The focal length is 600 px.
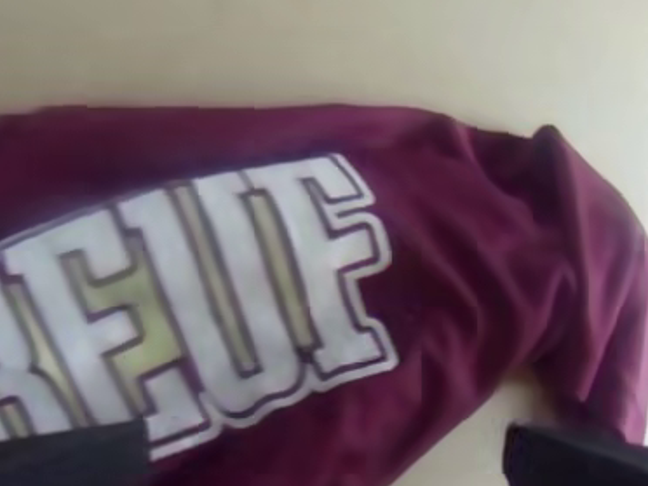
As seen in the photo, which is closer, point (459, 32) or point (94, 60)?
point (94, 60)

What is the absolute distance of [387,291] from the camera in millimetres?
205

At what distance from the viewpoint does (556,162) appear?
0.801 ft

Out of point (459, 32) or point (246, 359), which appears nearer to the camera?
point (246, 359)

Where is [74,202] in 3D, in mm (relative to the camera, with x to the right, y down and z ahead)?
(-83, -14, 187)

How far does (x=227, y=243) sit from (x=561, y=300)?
0.132m

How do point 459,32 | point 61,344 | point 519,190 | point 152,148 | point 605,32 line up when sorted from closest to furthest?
point 61,344 < point 152,148 < point 519,190 < point 459,32 < point 605,32

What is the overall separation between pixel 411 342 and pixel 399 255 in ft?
0.099

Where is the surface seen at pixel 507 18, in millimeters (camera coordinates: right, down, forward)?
(100, -124, 303)

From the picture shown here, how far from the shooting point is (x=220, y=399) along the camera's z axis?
0.613ft

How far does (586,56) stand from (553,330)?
182 millimetres

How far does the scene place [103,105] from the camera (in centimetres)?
21.5

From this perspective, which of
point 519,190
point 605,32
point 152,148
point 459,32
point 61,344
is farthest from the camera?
point 605,32

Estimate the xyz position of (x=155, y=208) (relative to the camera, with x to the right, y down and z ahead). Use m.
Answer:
(-0.053, -0.012, 0.187)

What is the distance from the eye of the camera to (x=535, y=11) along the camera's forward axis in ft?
1.027

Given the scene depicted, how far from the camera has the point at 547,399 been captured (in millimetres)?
245

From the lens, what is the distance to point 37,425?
17.0 cm

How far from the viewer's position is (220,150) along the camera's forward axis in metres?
0.208

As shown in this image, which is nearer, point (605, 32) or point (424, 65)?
point (424, 65)

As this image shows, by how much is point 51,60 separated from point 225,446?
16.1 cm

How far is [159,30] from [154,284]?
0.372 ft

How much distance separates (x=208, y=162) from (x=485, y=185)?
10.9 cm

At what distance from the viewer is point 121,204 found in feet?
0.606
